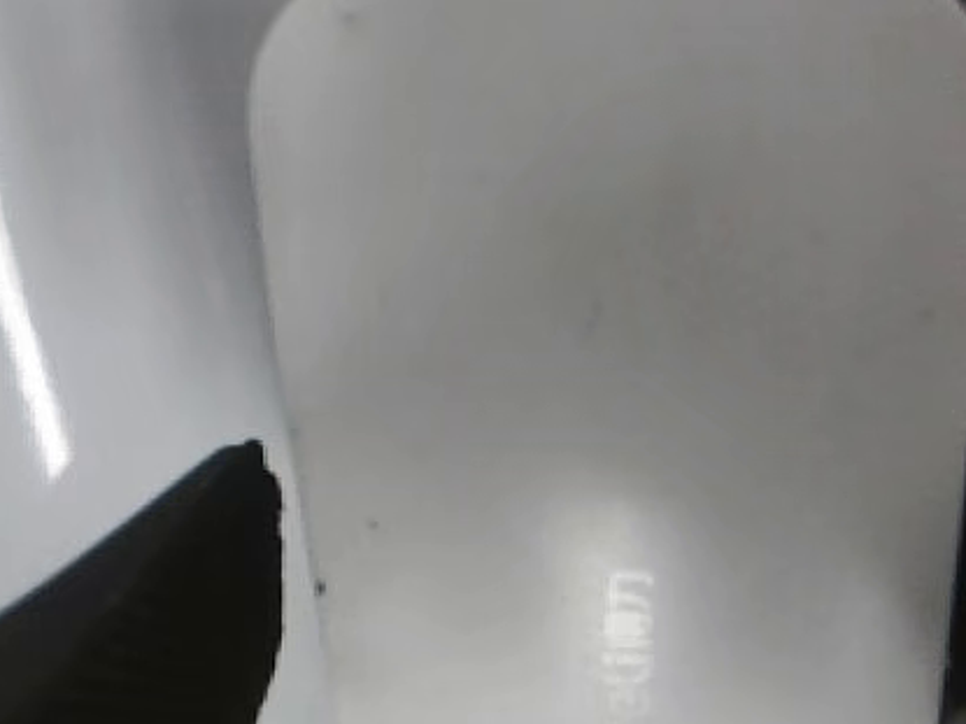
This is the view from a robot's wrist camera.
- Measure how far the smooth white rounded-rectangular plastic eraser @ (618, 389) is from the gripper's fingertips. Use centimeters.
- 2.3 cm
